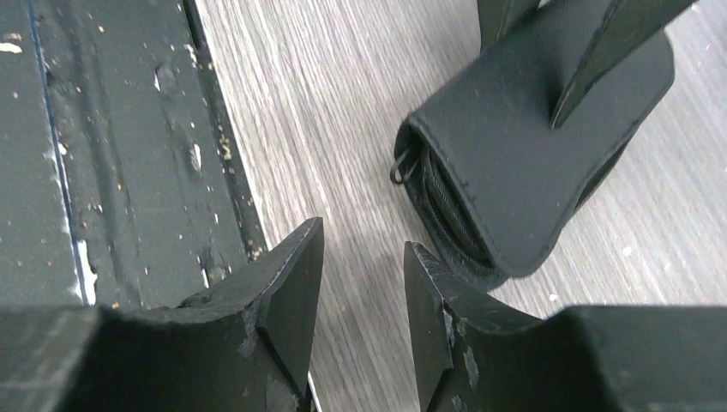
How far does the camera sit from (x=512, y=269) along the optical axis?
142 millimetres

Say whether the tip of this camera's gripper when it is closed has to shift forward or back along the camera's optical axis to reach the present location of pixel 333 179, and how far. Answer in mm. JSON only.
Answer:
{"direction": "forward", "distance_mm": 26}

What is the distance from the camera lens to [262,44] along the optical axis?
0.610ft

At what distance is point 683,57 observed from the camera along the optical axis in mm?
279

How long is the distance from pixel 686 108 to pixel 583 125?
14.7 cm

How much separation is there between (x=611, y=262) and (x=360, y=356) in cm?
15.2

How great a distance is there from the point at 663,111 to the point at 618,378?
303 millimetres

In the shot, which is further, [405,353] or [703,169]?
[703,169]

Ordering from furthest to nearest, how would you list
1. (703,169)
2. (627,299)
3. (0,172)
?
1. (703,169)
2. (627,299)
3. (0,172)

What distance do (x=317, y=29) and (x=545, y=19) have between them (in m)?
0.114

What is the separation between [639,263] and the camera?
0.212m

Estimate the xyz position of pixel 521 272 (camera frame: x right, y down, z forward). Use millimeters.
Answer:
(61, 25, 144)

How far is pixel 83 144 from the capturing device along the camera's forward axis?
149 millimetres

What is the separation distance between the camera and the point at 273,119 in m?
0.176

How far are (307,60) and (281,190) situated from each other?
72 millimetres

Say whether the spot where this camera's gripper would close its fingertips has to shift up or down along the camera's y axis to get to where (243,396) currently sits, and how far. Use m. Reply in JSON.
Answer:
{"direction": "down", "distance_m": 0.017}

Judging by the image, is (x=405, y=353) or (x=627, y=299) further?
(x=627, y=299)

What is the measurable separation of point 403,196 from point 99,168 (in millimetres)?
131

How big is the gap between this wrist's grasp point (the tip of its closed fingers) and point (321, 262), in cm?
1.7

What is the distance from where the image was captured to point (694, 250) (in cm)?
22.6

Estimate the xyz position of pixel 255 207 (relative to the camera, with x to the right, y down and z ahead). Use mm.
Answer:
(-48, 0, 162)

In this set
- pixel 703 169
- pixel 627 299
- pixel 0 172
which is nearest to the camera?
pixel 0 172

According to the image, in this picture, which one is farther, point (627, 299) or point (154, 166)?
point (627, 299)

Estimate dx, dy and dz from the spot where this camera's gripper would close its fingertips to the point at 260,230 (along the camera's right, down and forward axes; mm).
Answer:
(-43, -7, 11)

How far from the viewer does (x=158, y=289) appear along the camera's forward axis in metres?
0.143

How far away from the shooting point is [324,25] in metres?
0.199

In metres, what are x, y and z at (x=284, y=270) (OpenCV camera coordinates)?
(-0.023, 0.018, 0.104)
